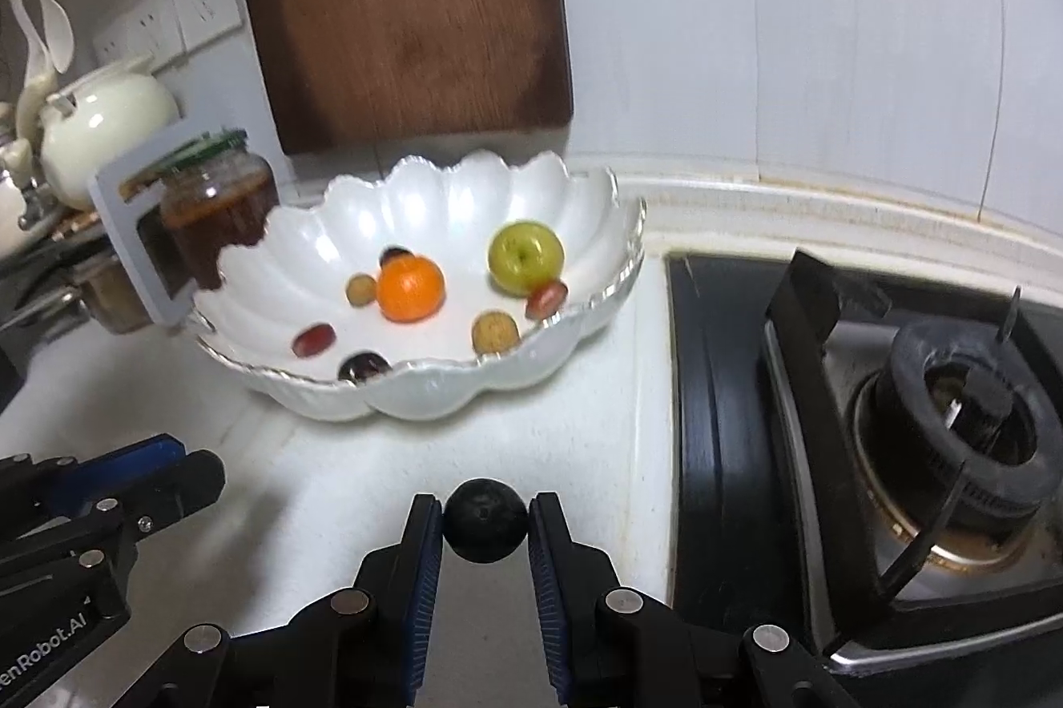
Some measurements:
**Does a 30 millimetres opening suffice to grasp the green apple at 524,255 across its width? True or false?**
False

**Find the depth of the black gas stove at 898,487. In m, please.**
Roughly 0.154 metres

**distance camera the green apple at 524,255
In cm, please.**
Roughly 29.4 centimetres

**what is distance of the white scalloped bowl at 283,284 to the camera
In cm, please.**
Roughly 34.5 centimetres

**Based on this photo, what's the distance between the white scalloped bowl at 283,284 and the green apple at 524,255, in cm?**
Roughly 18.1 centimetres

